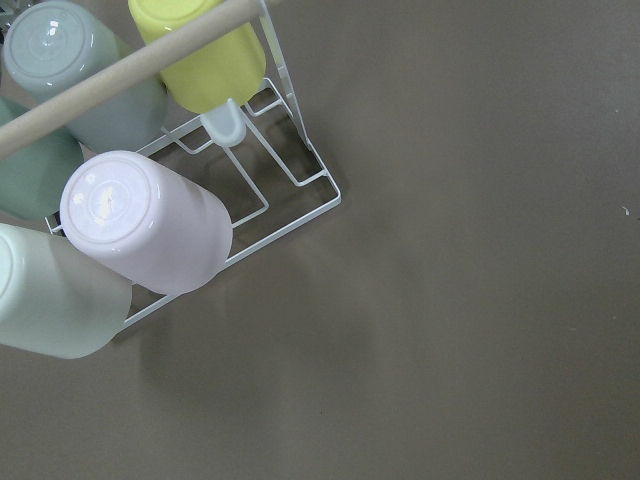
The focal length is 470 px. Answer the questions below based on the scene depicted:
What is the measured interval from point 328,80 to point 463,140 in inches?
5.13

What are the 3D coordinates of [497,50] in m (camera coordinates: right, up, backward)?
(0.156, 0.169, -0.409)

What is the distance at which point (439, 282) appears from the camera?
36.7 cm

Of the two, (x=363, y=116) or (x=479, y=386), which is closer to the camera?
(x=479, y=386)

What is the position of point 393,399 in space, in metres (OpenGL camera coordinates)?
(0.055, -0.118, -0.350)

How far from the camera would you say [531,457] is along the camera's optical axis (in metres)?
0.332

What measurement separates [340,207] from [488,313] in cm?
14.4

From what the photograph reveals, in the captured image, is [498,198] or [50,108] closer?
[50,108]

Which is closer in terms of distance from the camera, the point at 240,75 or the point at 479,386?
the point at 240,75

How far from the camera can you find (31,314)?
23.8cm

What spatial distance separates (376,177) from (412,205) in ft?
0.126

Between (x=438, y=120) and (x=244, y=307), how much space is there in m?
0.227

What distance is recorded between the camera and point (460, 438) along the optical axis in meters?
0.340

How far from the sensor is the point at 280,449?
0.349 meters

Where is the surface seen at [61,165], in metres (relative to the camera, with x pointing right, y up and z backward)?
(-0.173, 0.052, -0.311)

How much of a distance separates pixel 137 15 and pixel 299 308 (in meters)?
0.229

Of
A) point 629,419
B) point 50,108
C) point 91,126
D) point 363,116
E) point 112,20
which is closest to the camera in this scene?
point 50,108

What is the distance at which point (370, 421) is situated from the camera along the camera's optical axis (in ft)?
1.141

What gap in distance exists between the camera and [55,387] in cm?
37.6

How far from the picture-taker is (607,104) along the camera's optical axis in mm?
388

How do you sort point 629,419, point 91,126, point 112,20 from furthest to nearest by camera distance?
1. point 112,20
2. point 629,419
3. point 91,126

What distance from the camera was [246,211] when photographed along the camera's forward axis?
394 millimetres

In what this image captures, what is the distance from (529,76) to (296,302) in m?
0.278
